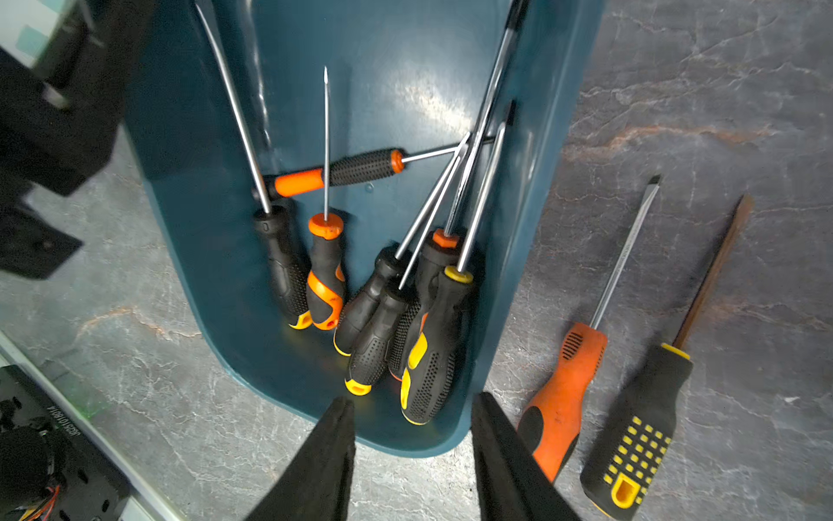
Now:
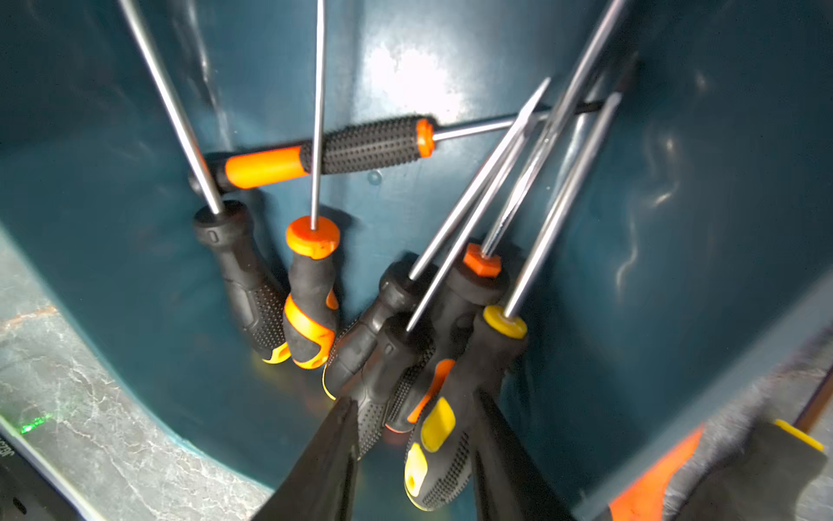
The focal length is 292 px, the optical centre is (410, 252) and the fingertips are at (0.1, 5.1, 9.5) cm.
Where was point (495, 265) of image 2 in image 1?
[453, 240]
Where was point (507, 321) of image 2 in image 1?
[459, 273]
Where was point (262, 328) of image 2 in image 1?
[292, 296]
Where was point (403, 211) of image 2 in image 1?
[388, 211]
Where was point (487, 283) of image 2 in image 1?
[447, 251]
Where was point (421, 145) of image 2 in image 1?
[394, 165]
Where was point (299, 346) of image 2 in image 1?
[317, 308]
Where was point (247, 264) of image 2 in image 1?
[284, 248]
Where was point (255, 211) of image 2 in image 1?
[291, 214]
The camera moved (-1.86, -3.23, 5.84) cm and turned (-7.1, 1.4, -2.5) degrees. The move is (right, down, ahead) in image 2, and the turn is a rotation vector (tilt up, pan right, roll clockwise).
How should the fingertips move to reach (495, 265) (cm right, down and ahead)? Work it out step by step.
Same point in image 1: (453, 240)
Lens distortion: small
With the camera's turn undone = (453, 240) rotated by (7.1, -1.4, 2.5) degrees = (447, 205)
Disparity in y = 205 - 265 = -60 px
Pixels from centre = 205 - 252 = -47 px
Depth = (focal length * move down - pixels from centre * move ahead) / disparity = (292 * (-3.23) - (-47) * 5.84) / (-60) = (-943.16 - (-274.48)) / (-60) = -668.68 / (-60) = 11.1 cm
Right of the camera = (x - centre x) * depth / focal length = (495 - 410) * 11.1 / 292 = 3.2 cm
Down from the camera = (y - centre y) * depth / focal length = (265 - 252) * 11.1 / 292 = 0.5 cm
From the fingertips = (right, down, depth) - fingertips = (3.2, 0.5, 11.1) - (0.1, 5.1, 9.5) = (3.1, -4.6, 1.6) cm
Is that point where the fingertips would close? no
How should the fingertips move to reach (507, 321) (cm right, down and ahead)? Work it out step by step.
Same point in image 1: (459, 273)
Lens distortion: small
With the camera's turn undone = (459, 273) rotated by (7.1, -1.4, 2.5) degrees = (451, 239)
Disparity in y = 239 - 321 = -82 px
Pixels from centre = 239 - 252 = -13 px
Depth = (focal length * move down - pixels from centre * move ahead) / disparity = (292 * (-3.23) - (-13) * 5.84) / (-82) = (-943.16 - (-75.92)) / (-82) = -867.24 / (-82) = 10.6 cm
Right of the camera: about 3.5 cm
Down from the camera: about 2.3 cm
From the fingertips = (right, down, depth) - fingertips = (3.5, 2.3, 10.6) - (0.1, 5.1, 9.5) = (3.4, -2.8, 1.1) cm
Is that point where the fingertips would close? no
